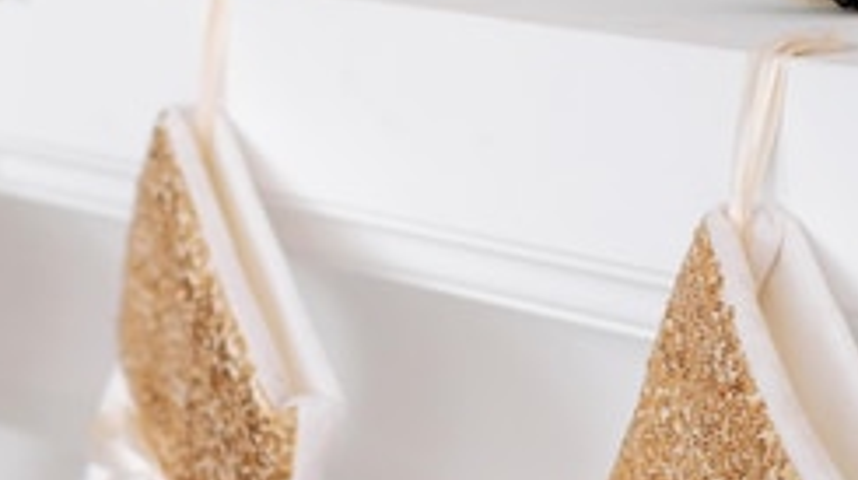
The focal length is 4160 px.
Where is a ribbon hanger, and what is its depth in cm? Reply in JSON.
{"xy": [765, 117], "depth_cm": 129.0}
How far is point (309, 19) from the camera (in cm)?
145.2
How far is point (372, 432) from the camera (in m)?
1.69
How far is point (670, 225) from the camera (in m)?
1.34
